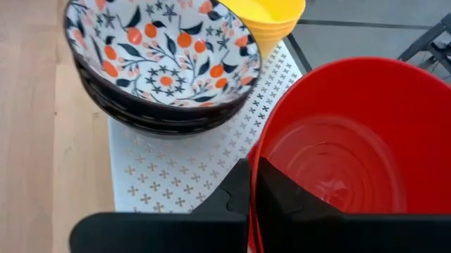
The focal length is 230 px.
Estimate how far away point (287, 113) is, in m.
0.131
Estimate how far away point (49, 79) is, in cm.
34.3
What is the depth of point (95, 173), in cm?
29.4
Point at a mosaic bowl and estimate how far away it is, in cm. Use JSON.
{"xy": [166, 51], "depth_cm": 19.8}
